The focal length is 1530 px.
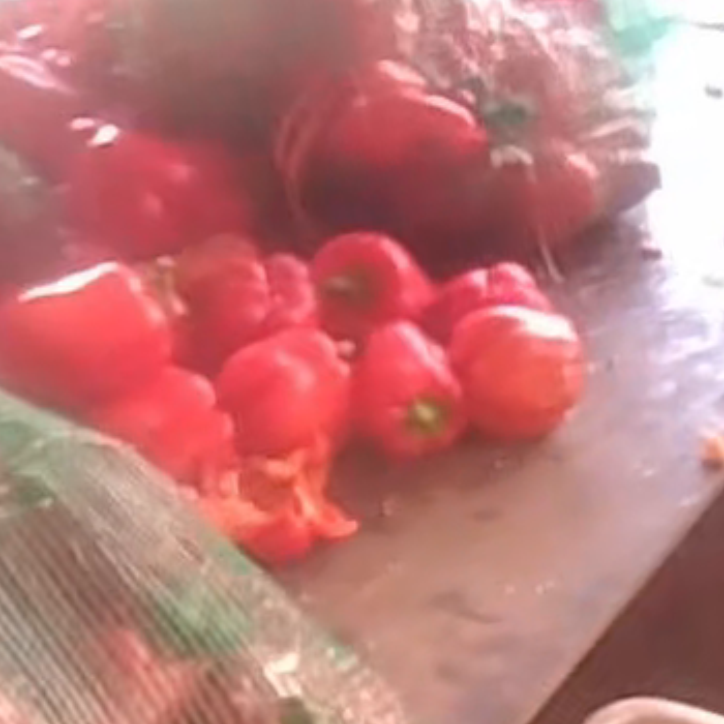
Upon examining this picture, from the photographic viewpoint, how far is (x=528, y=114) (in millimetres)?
1229

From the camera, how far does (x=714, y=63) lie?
1.650 m

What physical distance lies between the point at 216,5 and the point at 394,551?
1.653ft

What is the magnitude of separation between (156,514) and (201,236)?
568mm

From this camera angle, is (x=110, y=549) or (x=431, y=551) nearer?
(x=110, y=549)

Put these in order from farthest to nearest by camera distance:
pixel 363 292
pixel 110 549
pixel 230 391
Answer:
pixel 363 292 → pixel 230 391 → pixel 110 549

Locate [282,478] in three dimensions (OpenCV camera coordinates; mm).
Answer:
(-50, 75, 989)

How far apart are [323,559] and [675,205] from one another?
0.581 m

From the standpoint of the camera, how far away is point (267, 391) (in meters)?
1.015

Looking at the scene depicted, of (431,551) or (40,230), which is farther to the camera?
(40,230)

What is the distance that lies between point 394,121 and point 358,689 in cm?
66.4

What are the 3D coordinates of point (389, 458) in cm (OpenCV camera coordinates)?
(1.9, 6.4, 102.5)

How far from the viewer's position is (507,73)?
125.1cm

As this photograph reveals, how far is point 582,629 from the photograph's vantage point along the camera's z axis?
87.5 centimetres

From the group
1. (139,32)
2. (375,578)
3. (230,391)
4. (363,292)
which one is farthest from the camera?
(139,32)

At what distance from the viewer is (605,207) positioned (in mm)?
1216

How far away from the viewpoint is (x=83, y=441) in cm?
67.8

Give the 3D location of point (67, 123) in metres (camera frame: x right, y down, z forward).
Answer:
(-0.256, -0.209, 1.372)

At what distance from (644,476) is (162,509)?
1.386ft

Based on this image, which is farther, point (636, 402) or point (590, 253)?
point (590, 253)

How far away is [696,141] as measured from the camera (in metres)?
1.467

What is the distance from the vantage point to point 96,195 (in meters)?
1.207

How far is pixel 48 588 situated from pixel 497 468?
0.475 meters
